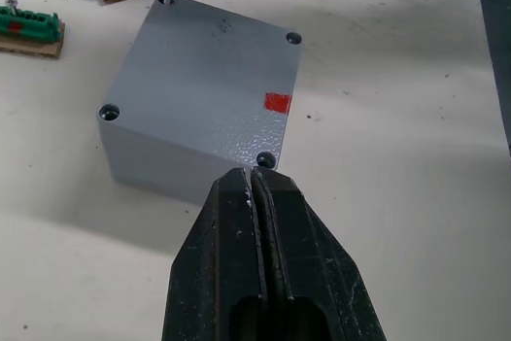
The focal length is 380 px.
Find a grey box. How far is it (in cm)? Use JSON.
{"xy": [195, 105], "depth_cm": 15.3}
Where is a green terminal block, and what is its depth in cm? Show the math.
Pixel: (31, 25)
Endpoints: (11, 35), (16, 9)
Apparent span = sqrt((16 - 11)^2 + (35 - 9)^2) = 26 px
Real span ≈ 1.5 cm
Distance from the camera = focal length * real span / apparent span = 380 * 1.5 / 26 = 21.9 cm
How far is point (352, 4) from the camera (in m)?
0.28
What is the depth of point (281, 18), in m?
0.26
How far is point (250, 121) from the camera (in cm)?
15.4
